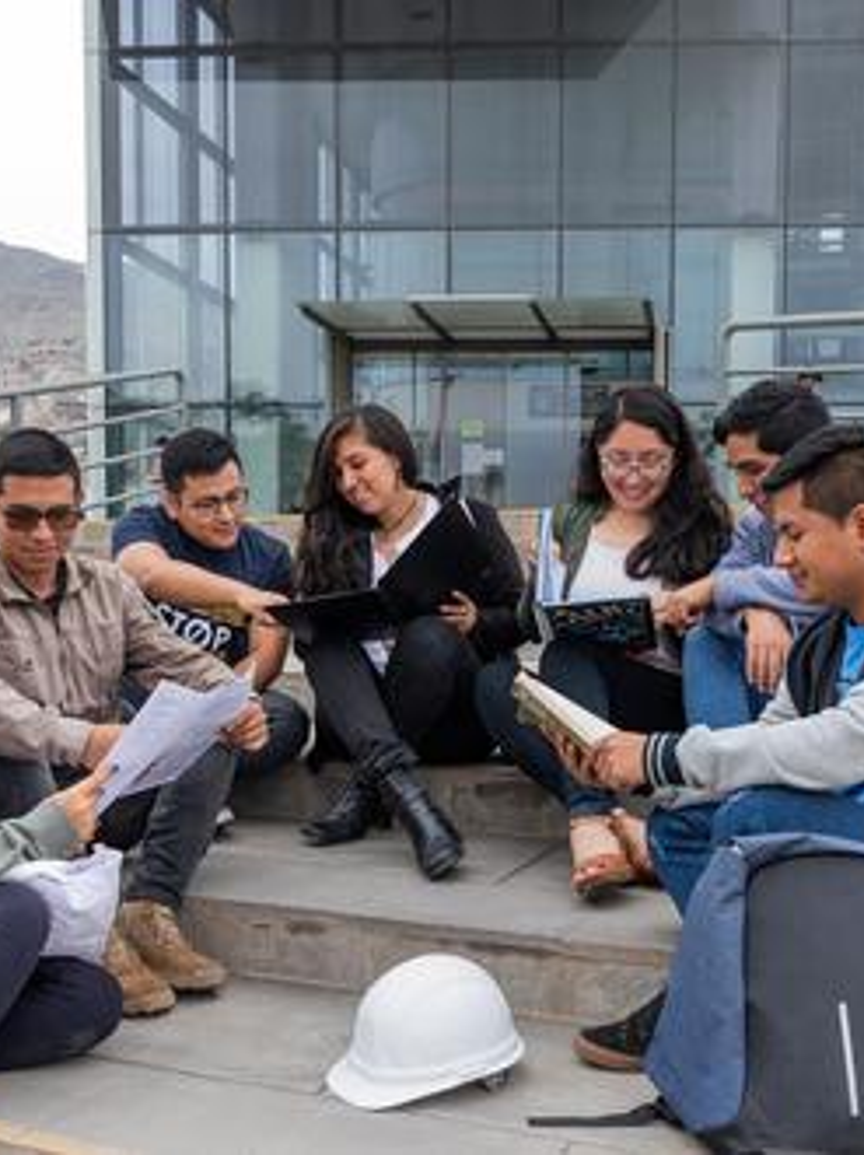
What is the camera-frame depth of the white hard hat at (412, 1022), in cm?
255.7
